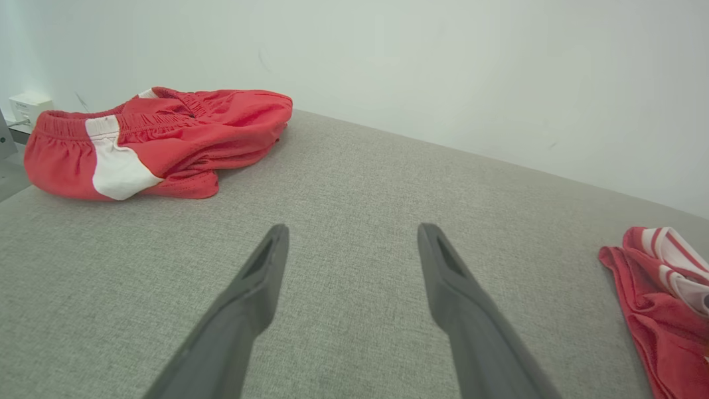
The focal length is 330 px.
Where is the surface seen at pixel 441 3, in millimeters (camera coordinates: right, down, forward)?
(140, -315, 540)

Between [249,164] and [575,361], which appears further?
[249,164]

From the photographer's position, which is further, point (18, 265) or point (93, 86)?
point (93, 86)

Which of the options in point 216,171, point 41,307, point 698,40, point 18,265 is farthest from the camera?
point 698,40

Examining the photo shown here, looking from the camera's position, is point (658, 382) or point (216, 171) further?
point (216, 171)

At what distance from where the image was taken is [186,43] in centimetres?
65.1

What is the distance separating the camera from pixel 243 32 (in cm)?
62.1

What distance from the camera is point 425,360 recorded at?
18.3cm

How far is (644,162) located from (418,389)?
66.7cm

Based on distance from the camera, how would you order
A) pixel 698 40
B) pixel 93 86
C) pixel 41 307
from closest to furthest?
pixel 41 307
pixel 698 40
pixel 93 86

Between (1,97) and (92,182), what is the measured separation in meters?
0.959

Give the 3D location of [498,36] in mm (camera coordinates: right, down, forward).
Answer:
(235, -265, 546)

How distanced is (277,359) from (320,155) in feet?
0.756

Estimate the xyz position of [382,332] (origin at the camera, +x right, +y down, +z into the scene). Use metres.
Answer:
(0.017, 0.082, 0.193)

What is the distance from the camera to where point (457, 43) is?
562 millimetres

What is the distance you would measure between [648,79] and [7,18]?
4.244 ft

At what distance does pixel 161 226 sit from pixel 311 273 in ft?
0.392

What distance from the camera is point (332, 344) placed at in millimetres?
183

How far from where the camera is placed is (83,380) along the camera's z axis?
149 millimetres

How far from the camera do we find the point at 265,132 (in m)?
0.300

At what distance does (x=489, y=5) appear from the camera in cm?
52.9

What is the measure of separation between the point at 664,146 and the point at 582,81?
0.650 ft

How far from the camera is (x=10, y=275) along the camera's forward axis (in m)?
0.189
